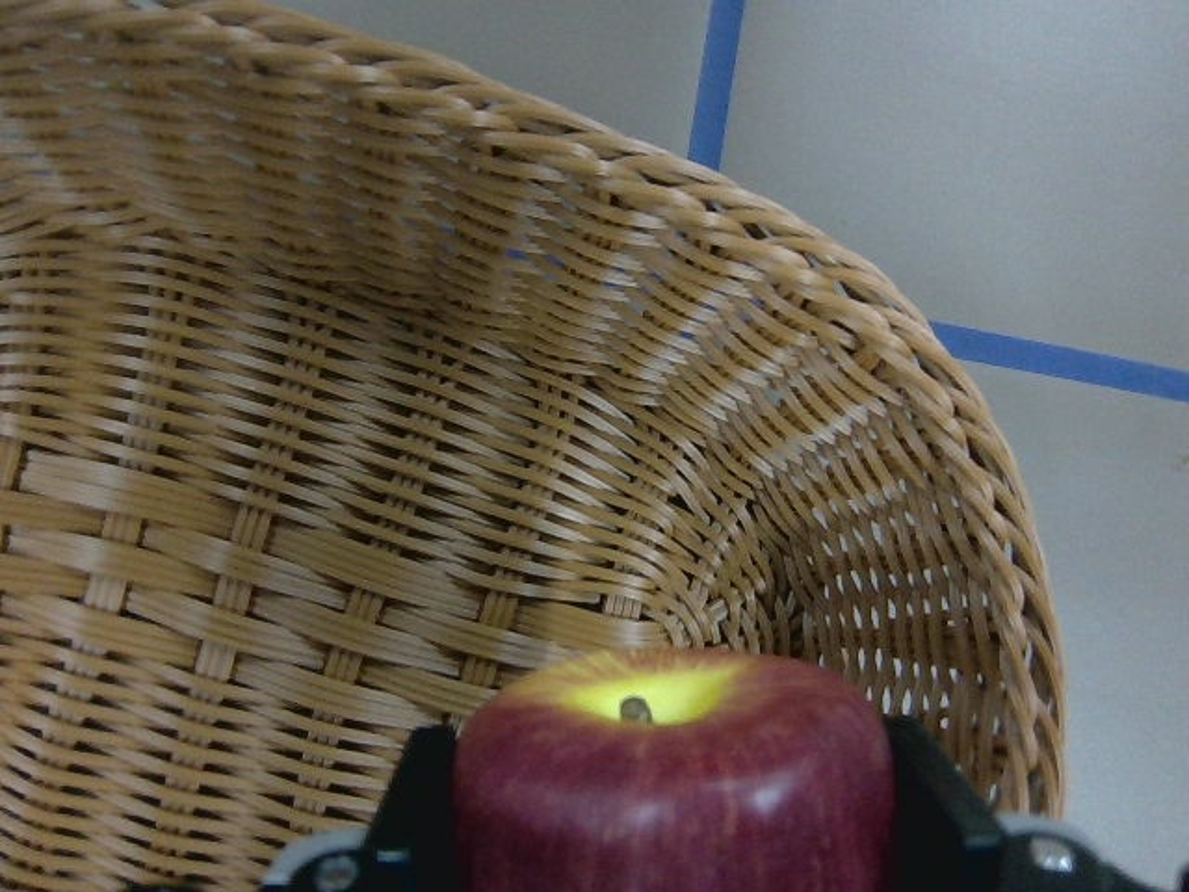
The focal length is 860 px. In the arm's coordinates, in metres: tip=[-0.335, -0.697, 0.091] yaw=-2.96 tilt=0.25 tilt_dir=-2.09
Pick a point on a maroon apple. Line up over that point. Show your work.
Maroon apple: pixel (625, 770)
Where the gripper would land: (661, 757)
Gap right in the picture ≈ -0.013 m
Gap up in the picture ≈ 0.007 m
Picture right, in the arm's axes = (cos(yaw), sin(yaw)) = (cos(-2.96), sin(-2.96)) = (-0.984, -0.181)
Picture up, in the arm's axes = (-sin(yaw), cos(yaw)) = (0.181, -0.984)
Move = gap right · picture right + gap up · picture up = -0.013 · (-0.984, -0.181) + 0.007 · (0.181, -0.984) = (0.014, -0.005) m
New position = tip + move = (-0.335, -0.697) + (0.014, -0.005) = (-0.321, -0.702) m
Distance to move = √(0.014² + (-0.005)²) = 0.015 m
Lined up to begin with (within 0.02 m)? 0.015 < 0.02, so yes
